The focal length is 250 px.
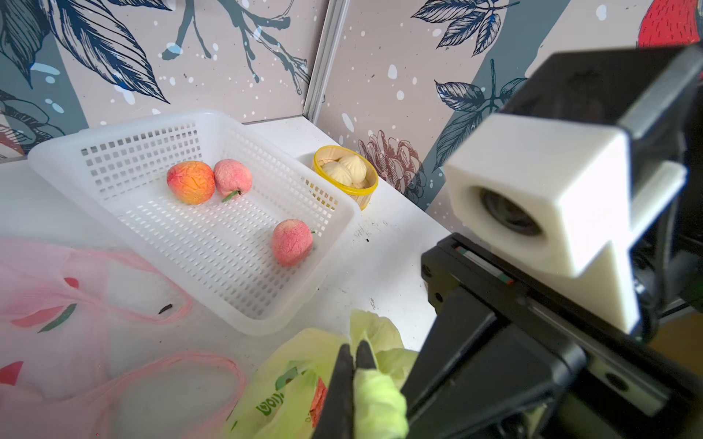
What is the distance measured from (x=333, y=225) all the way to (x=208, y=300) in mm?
240

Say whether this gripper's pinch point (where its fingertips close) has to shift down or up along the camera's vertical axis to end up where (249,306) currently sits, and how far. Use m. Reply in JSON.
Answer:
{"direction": "down", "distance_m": 0.070}

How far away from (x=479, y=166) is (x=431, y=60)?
2.261ft

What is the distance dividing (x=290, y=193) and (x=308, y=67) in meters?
0.53

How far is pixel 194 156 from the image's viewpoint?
46.1 centimetres

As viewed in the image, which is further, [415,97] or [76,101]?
[415,97]

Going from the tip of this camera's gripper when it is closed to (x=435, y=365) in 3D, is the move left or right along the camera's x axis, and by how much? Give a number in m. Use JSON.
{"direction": "right", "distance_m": 0.034}

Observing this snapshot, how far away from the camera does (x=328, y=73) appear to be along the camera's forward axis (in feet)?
2.63

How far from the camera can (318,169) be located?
541 millimetres

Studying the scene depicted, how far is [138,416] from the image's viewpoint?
9.50 inches

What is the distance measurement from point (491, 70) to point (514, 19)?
0.09m

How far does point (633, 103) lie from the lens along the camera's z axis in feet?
0.15

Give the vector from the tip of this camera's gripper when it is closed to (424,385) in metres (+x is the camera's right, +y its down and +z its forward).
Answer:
(0.029, 0.011, 0.000)

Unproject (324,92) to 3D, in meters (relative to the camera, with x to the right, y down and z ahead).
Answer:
(-0.087, -0.388, 0.839)

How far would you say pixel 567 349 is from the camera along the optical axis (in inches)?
3.35

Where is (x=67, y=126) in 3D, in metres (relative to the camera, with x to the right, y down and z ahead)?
(-0.491, -0.144, 0.428)

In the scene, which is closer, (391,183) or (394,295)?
(394,295)

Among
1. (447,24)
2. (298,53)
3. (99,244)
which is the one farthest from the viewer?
(298,53)

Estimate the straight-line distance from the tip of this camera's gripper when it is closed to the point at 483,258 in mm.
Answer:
80

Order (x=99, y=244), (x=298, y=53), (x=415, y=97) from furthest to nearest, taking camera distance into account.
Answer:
1. (x=298, y=53)
2. (x=415, y=97)
3. (x=99, y=244)

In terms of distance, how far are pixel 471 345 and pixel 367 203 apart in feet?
1.75

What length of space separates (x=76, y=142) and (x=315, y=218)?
330 mm

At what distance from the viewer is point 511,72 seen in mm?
547

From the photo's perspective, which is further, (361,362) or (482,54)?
(482,54)

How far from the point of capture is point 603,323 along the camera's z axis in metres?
0.09

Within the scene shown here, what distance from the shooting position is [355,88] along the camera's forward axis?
769mm

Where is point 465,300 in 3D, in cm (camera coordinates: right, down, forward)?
(5.1, 3.6, 10.9)
